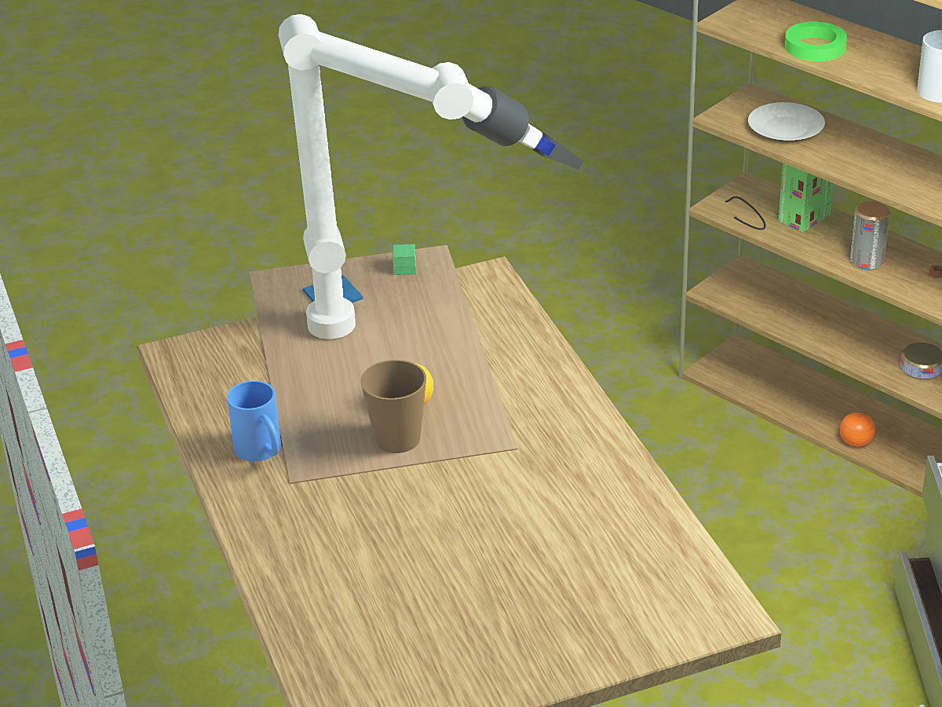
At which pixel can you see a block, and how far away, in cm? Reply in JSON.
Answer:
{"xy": [404, 259], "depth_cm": 302.5}

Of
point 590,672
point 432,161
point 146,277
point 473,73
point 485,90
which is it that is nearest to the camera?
point 590,672

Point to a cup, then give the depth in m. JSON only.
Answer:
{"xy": [395, 403], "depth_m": 2.625}

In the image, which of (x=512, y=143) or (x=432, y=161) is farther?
(x=432, y=161)

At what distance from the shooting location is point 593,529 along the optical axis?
8.386ft

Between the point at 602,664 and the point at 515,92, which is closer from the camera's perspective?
the point at 602,664

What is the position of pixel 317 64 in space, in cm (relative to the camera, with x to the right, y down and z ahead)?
(-20.6, -38.8, 264.5)

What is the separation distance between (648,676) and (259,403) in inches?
27.35

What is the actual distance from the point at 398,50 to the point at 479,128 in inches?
117.07

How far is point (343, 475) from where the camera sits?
2660mm

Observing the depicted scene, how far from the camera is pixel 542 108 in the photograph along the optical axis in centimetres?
528.7

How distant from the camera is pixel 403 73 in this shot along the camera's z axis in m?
2.61

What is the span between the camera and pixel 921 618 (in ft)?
11.57

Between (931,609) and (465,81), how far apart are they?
5.303 ft

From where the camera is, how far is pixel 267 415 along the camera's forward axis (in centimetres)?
265.5

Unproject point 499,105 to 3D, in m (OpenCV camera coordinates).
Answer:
(0.039, -0.334, 2.654)

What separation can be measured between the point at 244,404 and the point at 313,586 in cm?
33.3

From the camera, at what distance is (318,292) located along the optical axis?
288.0 cm

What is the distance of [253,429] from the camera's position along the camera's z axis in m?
2.66
